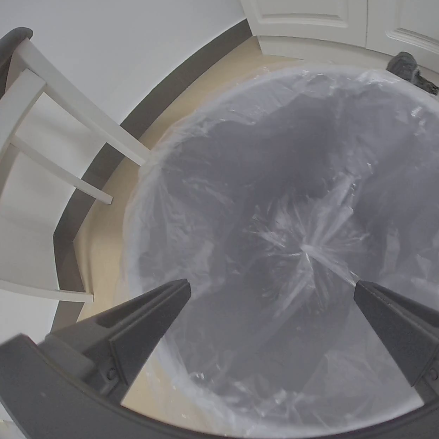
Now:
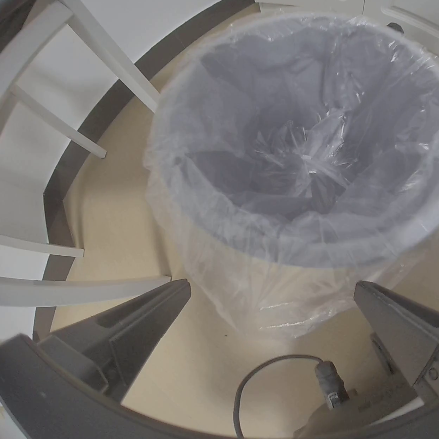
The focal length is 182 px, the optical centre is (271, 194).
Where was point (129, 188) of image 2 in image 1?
hidden
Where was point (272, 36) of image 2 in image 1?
[257, 107]
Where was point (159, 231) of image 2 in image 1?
hidden
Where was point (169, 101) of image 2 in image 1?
[136, 220]
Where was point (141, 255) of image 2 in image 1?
hidden
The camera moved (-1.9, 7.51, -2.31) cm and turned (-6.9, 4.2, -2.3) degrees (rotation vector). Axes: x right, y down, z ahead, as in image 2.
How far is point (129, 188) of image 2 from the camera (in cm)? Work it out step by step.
In image 1: hidden, so can't triangulate
Estimated depth ≈ 40.9 cm
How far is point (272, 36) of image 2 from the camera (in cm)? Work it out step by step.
In image 1: (257, 107)
Lens distortion: too large to triangulate
Estimated depth ≈ 15.0 cm
